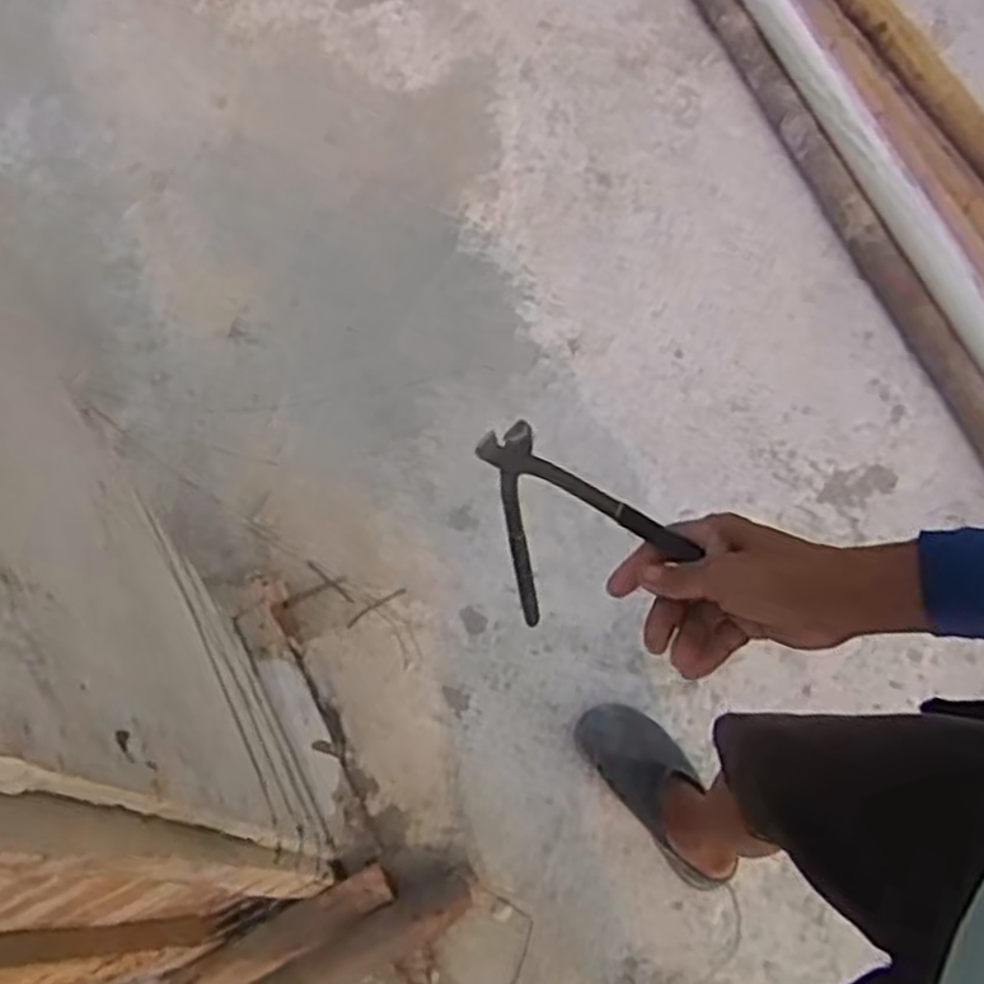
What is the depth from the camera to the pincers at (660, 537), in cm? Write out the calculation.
Edge pixels: (474, 451), (539, 612)
Physical size parallel to the image plane ≈ 12.7 cm
Apparent size = √((539 − 474)² + (612 − 451)²) = 174 px
Focal length ≈ 970 px
Depth = focal length × physical size ÷ apparent size = 970 × 12.7 ÷ 174 = 70.8 cm
